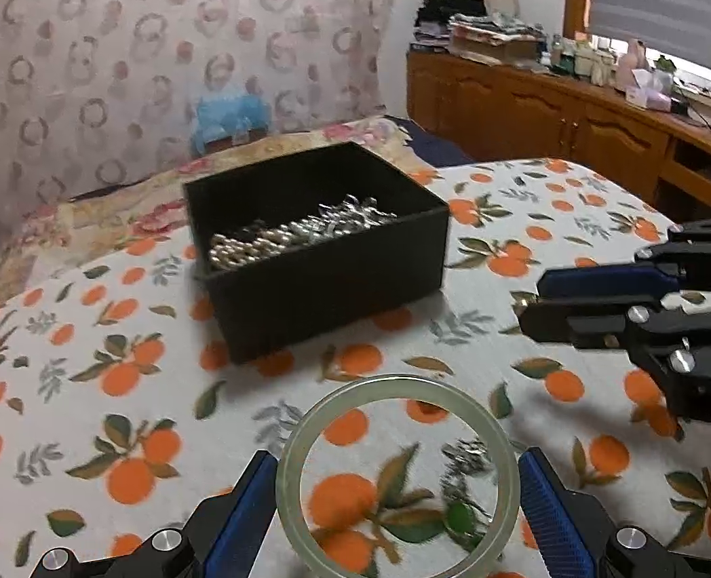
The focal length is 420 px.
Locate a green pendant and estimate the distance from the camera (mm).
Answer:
(460, 514), 140 mm

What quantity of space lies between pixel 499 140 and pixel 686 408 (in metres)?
1.825

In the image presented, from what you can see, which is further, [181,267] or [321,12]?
[321,12]

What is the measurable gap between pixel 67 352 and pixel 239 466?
0.522ft

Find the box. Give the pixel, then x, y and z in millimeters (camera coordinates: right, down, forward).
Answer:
(319, 249), at (-17, -18, 191)

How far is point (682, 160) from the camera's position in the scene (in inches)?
37.93

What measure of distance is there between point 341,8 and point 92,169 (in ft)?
4.694

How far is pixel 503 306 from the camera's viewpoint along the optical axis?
23.4 cm

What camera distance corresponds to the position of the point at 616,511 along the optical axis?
130mm

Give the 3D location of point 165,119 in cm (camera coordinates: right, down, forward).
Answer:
(-93.1, -84.7, 176.6)

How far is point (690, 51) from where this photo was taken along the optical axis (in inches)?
41.47

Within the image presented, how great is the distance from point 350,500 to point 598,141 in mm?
1479

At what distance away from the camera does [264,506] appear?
9.8 centimetres

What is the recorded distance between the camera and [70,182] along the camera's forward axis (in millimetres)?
1663

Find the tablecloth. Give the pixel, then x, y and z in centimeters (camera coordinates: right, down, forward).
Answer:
(60, 402), at (-17.5, 5.8, 19.4)

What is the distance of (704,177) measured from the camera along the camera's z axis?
881 mm

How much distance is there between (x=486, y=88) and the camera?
1.643 meters

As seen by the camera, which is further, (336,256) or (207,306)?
(207,306)

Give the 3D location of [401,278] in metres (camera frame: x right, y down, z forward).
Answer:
(0.025, -0.006, 0.225)

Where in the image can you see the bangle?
(396, 490)

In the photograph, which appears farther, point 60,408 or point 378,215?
point 378,215
